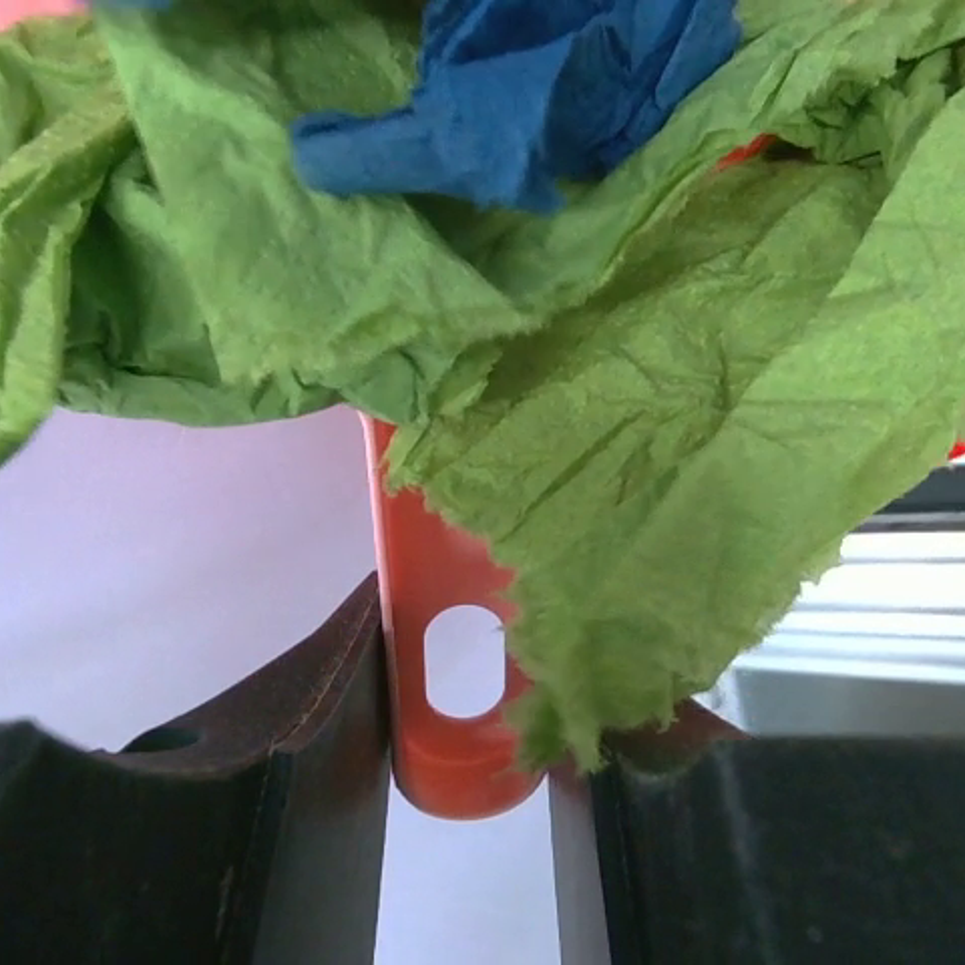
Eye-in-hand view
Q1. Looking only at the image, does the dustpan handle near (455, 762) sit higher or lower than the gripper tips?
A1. Lower

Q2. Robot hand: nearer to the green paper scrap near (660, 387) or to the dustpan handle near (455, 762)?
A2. The dustpan handle

